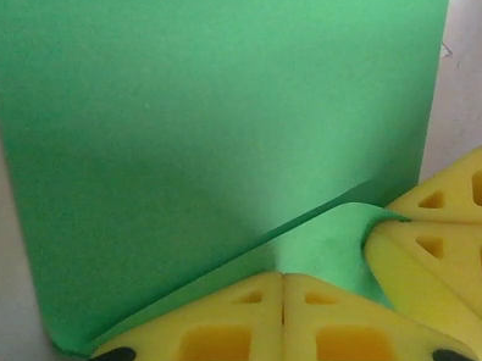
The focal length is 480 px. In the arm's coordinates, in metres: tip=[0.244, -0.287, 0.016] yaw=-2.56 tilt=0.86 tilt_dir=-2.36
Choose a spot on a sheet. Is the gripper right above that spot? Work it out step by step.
Sheet: at (201, 46)
Where the gripper would land: (271, 292)
Offset right in the image ≈ -0.015 m
Offset up in the image ≈ 0.050 m
Image right, in the arm's axes = (cos(yaw), sin(yaw)) = (cos(-2.56), sin(-2.56)) = (-0.836, -0.549)
Image up, in the arm's axes = (-sin(yaw), cos(yaw)) = (0.549, -0.836)
Move = offset right · image right + offset up · image up = -0.015 · (-0.836, -0.549) + 0.050 · (0.549, -0.836) = (0.040, -0.034) m
New position = tip + move = (0.244, -0.287) + (0.040, -0.034) = (0.284, -0.321) m
Length of the move = √(0.040² + (-0.034)²) = 0.052 m
Lined up (within 0.02 m)? 0.052 ≥ 0.02, so no
